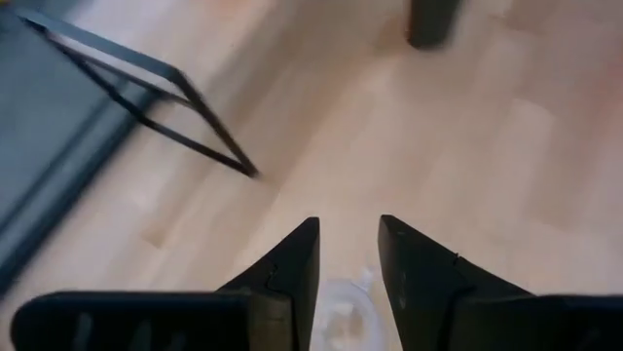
Question: Gripper-to-black frame rail seen at 53,28 alignment offset, please. Reply in plain English.
Answer: 24.2 cm to the left and 8.6 cm up, then it's aligned.

Question: how far forward must the claw go to be level with the black frame rail seen at 53,28
Reply in plain English.
Answer: Estimated 20.7 cm.

